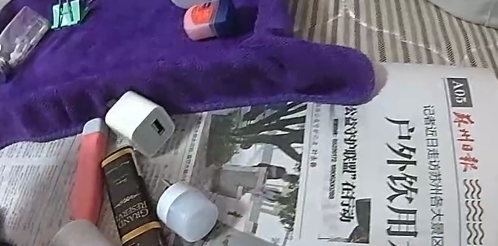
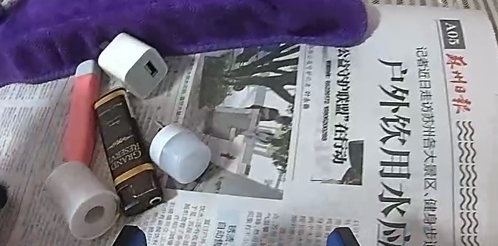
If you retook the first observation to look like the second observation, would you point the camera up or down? down
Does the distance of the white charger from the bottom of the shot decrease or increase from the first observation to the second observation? increase
